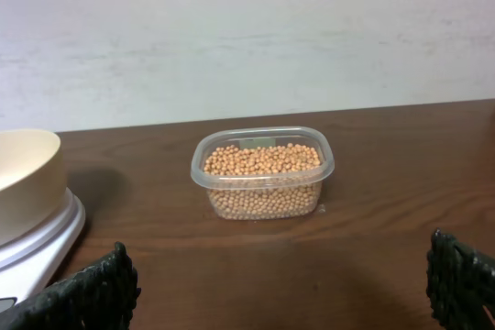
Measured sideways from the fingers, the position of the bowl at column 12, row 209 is 0.233 meters to the left.
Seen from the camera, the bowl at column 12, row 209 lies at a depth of 0.262 meters.
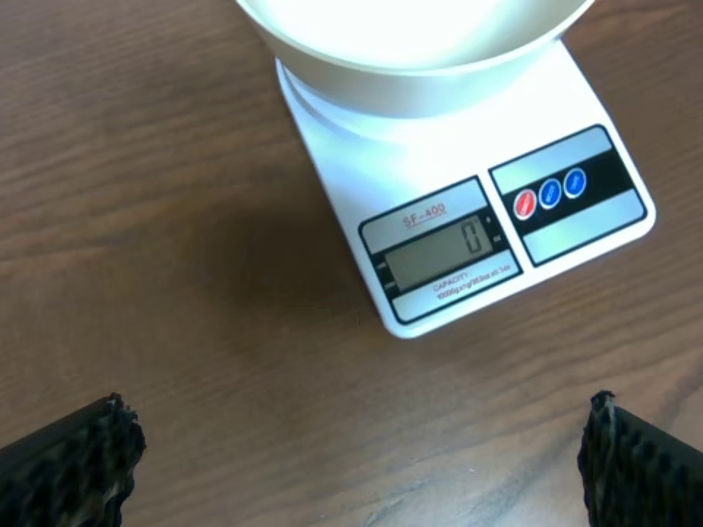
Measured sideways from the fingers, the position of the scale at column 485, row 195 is 0.062 meters to the right.
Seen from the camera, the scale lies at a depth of 0.241 meters.
